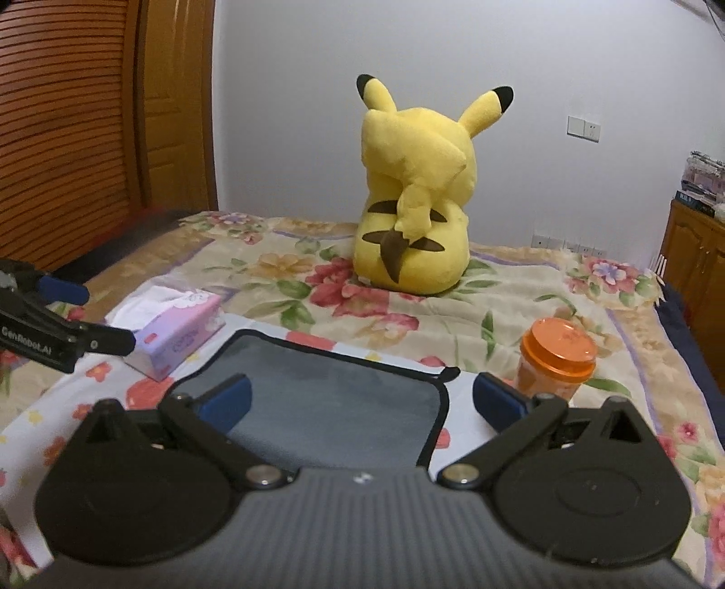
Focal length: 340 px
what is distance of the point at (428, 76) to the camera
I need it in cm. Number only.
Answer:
127
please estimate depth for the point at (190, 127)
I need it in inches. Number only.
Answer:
59
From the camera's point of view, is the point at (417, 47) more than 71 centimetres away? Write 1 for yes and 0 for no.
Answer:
1
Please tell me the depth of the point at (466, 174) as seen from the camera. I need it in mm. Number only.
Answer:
599
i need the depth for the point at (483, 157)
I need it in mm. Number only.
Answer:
1384
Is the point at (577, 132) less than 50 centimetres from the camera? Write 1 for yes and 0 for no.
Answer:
0
